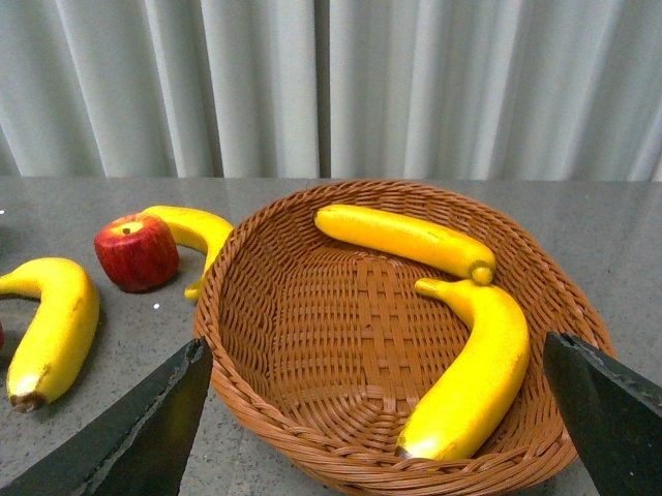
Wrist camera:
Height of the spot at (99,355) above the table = 0 millimeters
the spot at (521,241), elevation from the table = 66 millimeters
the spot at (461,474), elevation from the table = 68 millimeters
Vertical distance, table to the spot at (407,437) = 44 millimeters
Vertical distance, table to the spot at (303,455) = 67 millimeters
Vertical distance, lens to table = 231 millimeters
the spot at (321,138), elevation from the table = 56 millimeters
